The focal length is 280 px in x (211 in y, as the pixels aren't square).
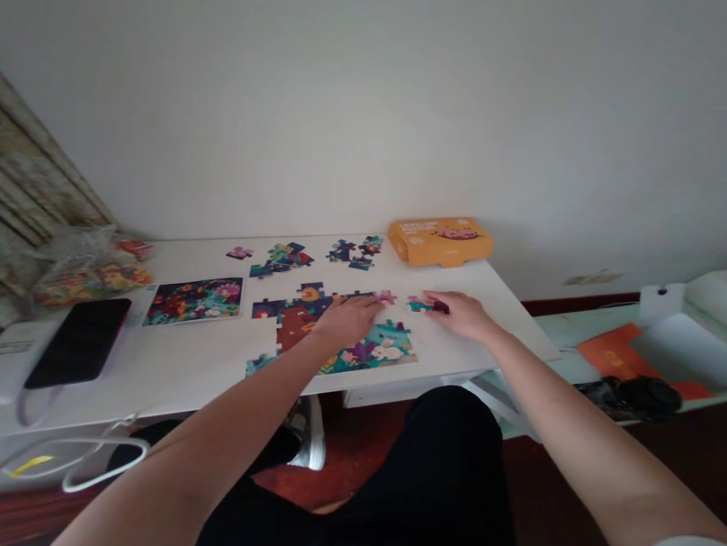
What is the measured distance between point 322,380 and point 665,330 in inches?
30.70

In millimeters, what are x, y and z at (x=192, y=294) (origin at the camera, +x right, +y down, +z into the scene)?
(-327, 54, 546)

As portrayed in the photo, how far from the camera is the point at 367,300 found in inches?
20.46

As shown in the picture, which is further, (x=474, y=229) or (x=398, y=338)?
(x=474, y=229)

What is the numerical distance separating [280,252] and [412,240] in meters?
0.307

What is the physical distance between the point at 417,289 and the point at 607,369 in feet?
1.926

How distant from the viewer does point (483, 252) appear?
677 millimetres

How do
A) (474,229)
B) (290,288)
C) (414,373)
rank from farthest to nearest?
(474,229)
(290,288)
(414,373)

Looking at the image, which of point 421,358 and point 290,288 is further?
point 290,288

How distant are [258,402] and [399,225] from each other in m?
0.538

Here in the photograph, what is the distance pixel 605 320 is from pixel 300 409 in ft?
3.580

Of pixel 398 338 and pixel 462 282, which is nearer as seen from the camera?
pixel 398 338

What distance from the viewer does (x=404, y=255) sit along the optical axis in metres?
0.634

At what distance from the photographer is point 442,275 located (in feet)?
2.076

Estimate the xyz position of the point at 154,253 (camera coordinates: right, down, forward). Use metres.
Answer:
(-0.453, -0.057, 0.607)

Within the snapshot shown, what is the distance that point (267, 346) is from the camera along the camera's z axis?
0.481 metres

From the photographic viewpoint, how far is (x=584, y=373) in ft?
2.398

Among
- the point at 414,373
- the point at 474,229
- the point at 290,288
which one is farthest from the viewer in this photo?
the point at 474,229

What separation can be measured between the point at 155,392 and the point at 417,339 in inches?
15.88

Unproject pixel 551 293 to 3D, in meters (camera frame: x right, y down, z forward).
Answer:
(0.812, 0.117, 1.220)

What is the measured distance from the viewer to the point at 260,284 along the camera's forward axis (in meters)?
0.579

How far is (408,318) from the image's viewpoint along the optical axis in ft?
1.788

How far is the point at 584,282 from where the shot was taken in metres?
1.245
